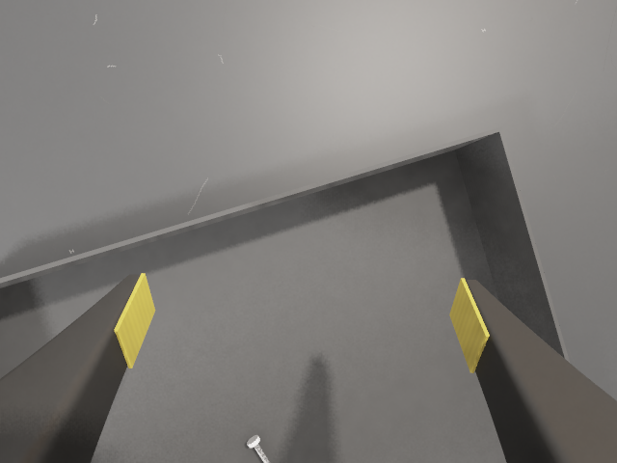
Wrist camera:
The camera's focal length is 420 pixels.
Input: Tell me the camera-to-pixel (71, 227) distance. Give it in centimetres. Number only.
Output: 22.1
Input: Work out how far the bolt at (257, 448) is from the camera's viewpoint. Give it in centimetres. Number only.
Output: 22.6
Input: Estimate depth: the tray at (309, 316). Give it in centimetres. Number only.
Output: 23.4
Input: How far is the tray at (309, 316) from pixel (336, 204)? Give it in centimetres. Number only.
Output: 6.5
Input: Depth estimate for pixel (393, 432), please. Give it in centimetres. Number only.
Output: 24.1
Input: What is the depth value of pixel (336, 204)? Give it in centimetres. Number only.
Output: 23.6
